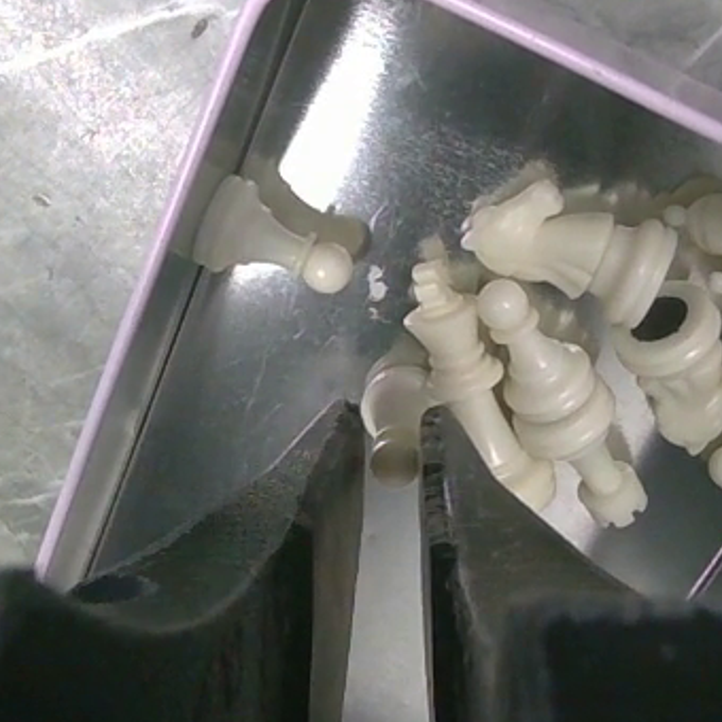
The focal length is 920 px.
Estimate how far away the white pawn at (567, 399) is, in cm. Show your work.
True span: about 1.7 cm
Opposite edges: (514, 419), (606, 386)
Apparent span = sqrt((606 - 514)^2 + (419 - 386)^2) = 98 px
Distance from the camera = focal length * true span / apparent span = 920 * 1.7 / 98 = 16.0 cm
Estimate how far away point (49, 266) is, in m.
0.16
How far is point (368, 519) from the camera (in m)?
0.18
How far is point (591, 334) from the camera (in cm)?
16.3
